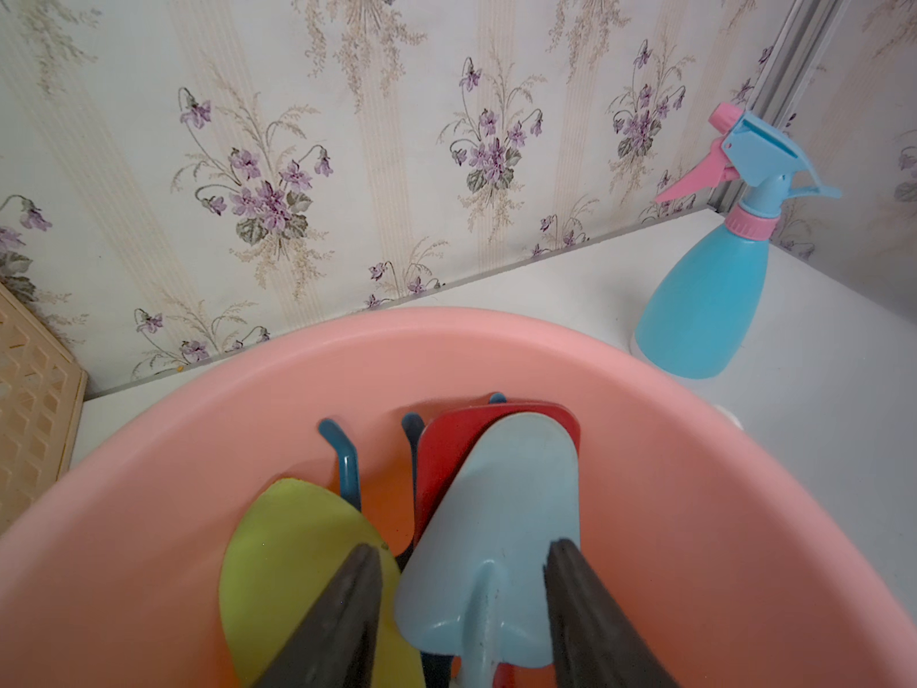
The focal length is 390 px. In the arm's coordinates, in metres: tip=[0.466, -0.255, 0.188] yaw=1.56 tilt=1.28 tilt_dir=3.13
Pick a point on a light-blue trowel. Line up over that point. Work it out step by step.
Light-blue trowel: at (470, 593)
Going straight down, the gripper lands at: (463, 624)
Offset right in the image ≈ 0.002 m
Offset up in the image ≈ 0.008 m
Image right, in the arm's axes = (cos(yaw), sin(yaw)) = (cos(1.56), sin(1.56)) = (0.011, 1.000)
Image up, in the arm's axes = (-sin(yaw), cos(yaw)) = (-1.000, 0.011)
Move = offset right · image right + offset up · image up = 0.002 · (0.011, 1.000) + 0.008 · (-1.000, 0.011) = (-0.008, 0.002) m
Goal = tip + move = (0.466, -0.255) + (-0.008, 0.002) = (0.458, -0.253) m
Length of the move = √((-0.008)² + 0.002²) = 0.008 m
Lined up before moving (within 0.02 m)? 0.008 < 0.02, so yes
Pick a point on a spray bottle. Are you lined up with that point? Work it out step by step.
Spray bottle: at (700, 311)
Going straight down, the gripper lands at: (463, 624)
Offset right in the image ≈ 0.191 m
Offset up in the image ≈ 0.207 m
Image right, in the arm's axes = (cos(yaw), sin(yaw)) = (cos(1.56), sin(1.56)) = (0.011, 1.000)
Image up, in the arm's axes = (-sin(yaw), cos(yaw)) = (-1.000, 0.011)
Move = offset right · image right + offset up · image up = 0.191 · (0.011, 1.000) + 0.207 · (-1.000, 0.011) = (-0.205, 0.193) m
Goal = tip + move = (0.466, -0.255) + (-0.205, 0.193) = (0.261, -0.062) m
Length of the move = √((-0.205)² + 0.193²) = 0.282 m
Lined up (within 0.02 m)? 0.282 ≥ 0.02, so no
